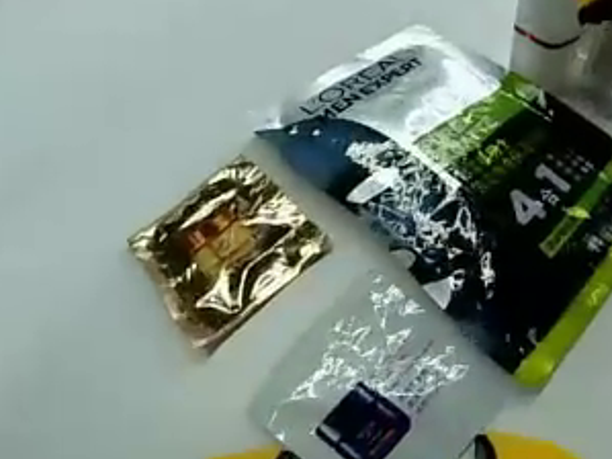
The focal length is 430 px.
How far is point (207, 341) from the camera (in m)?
0.144
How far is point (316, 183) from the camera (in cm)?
16.9
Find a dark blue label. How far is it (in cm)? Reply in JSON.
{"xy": [367, 394], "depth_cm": 13.3}
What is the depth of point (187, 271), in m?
0.158
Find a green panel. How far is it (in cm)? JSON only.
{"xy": [490, 195], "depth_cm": 16.2}
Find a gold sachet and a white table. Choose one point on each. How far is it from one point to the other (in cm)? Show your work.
Gold sachet: pixel (228, 244), depth ≈ 16.3 cm
White table: pixel (68, 99), depth ≈ 22.6 cm
Gap across the image ≈ 17.1 cm
Depth gap = 22.6 − 16.3 = 6.3 cm
Straight-line distance = √(gap across the image² + depth gap²) = √(17.1² + 6.3²) = 18.2 cm
